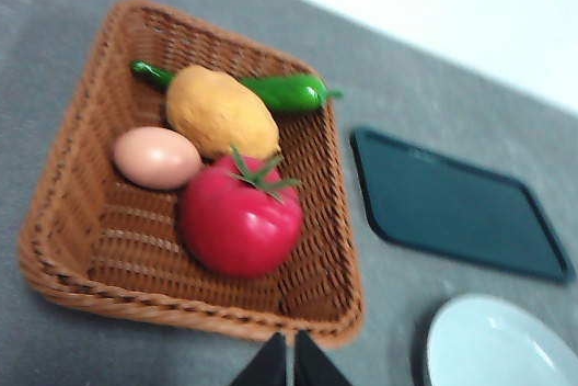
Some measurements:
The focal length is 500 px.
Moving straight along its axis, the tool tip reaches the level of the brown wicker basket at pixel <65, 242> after 0.152 metres.
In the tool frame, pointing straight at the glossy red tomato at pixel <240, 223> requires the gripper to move down.
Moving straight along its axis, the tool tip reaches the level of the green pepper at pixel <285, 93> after 0.332 metres.
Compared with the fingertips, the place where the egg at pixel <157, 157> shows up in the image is higher.
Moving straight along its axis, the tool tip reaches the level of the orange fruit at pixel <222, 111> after 0.269 metres.
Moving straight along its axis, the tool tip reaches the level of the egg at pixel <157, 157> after 0.227 metres.
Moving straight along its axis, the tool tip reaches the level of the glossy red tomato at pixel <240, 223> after 0.172 metres.
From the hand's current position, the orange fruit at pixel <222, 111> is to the left.
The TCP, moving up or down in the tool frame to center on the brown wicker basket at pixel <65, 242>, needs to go 0.035 metres down.
